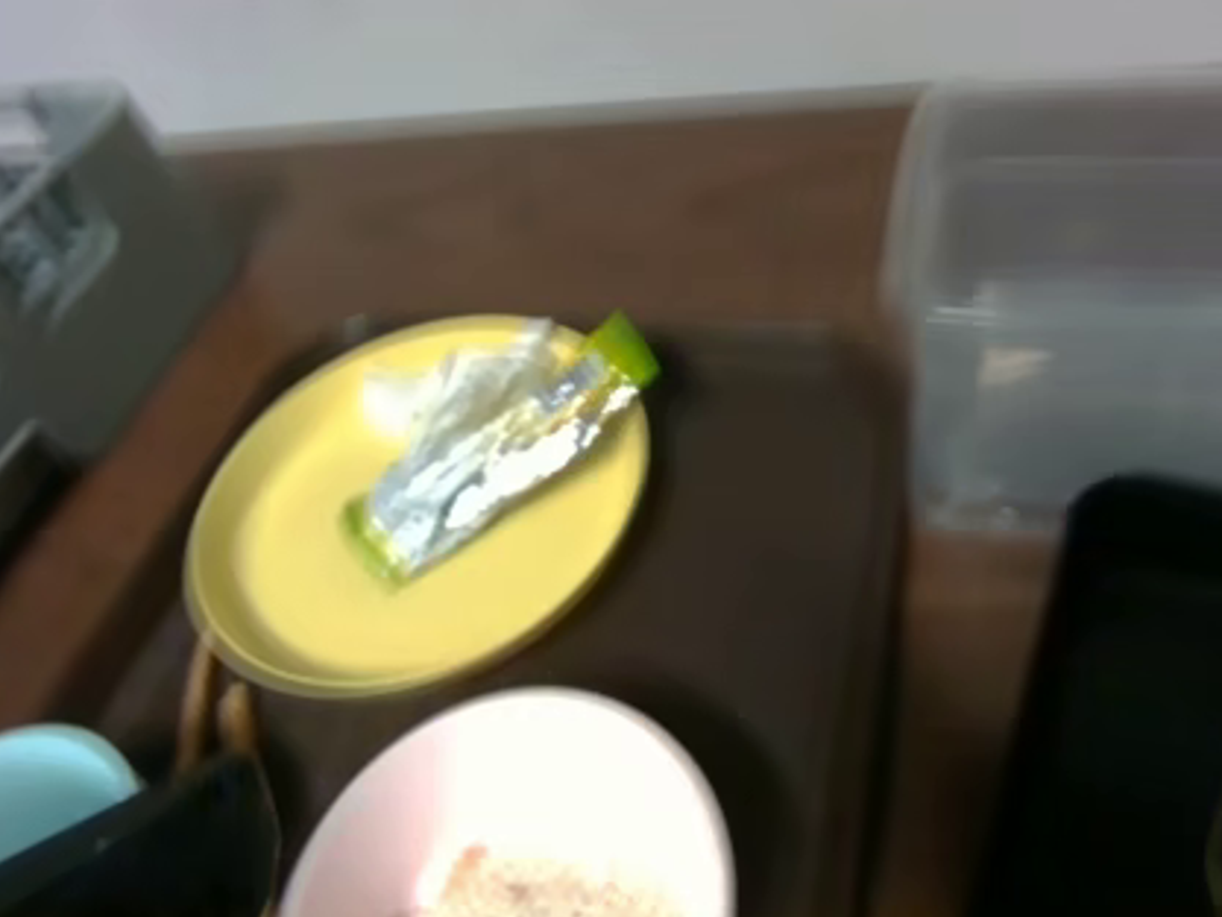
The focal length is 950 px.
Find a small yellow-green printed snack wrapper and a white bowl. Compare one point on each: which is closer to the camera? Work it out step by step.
Small yellow-green printed snack wrapper: at (476, 464), depth ≈ 36.7 cm
White bowl: at (540, 771), depth ≈ 28.5 cm
Depths: 28.5 < 36.7
Closer to the camera: white bowl
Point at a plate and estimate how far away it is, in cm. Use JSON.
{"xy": [323, 631], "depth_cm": 35.7}
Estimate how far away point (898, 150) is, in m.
0.507
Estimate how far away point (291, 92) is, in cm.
59.5
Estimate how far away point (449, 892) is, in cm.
28.3
